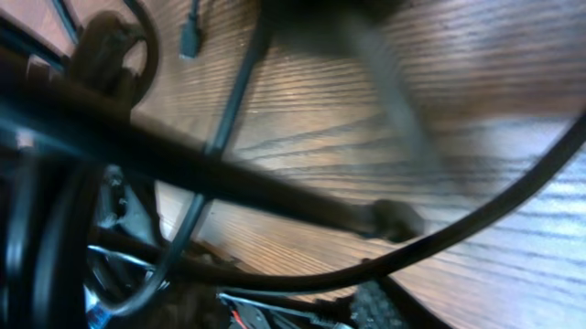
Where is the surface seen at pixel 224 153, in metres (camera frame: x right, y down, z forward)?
(-0.054, -0.007, 0.244)

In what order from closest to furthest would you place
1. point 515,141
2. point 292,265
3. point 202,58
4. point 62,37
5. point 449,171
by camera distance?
1. point 515,141
2. point 449,171
3. point 202,58
4. point 292,265
5. point 62,37

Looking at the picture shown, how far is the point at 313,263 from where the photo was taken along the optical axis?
0.774ft

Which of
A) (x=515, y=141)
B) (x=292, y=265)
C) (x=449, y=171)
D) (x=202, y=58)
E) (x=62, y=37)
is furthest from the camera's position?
(x=62, y=37)

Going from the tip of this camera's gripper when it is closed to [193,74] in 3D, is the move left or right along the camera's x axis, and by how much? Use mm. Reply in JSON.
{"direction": "left", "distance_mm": 70}

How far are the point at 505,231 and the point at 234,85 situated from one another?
0.525 feet

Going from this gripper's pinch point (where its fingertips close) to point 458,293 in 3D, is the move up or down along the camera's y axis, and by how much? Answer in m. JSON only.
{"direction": "down", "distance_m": 0.032}

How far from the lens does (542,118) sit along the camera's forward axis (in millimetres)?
91

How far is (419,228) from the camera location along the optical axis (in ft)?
0.476

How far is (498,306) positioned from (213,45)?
0.205 meters

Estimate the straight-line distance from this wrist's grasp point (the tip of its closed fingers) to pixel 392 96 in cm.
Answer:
7.9

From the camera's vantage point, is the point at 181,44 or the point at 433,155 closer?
the point at 433,155

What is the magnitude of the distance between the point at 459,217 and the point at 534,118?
2.05 inches

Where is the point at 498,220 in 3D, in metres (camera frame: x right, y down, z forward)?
(0.082, 0.023, 0.116)

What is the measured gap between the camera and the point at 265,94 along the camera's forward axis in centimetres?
17.2

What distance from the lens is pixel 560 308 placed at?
0.383 feet

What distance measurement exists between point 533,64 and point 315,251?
0.578ft

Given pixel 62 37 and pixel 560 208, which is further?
pixel 62 37

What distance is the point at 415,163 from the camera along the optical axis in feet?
0.422

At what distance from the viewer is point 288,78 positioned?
154 mm

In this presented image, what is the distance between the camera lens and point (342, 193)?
6.70 inches

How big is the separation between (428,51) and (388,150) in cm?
4.6

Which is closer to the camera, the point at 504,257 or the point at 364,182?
the point at 504,257

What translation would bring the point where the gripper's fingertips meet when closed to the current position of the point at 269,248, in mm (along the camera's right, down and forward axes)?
(-19, 45, 183)

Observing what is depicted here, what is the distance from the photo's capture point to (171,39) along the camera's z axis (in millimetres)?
213

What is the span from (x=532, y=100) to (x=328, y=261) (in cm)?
16.5

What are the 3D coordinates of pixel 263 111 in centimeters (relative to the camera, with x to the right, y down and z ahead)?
(-1.7, -3.2, 18.2)
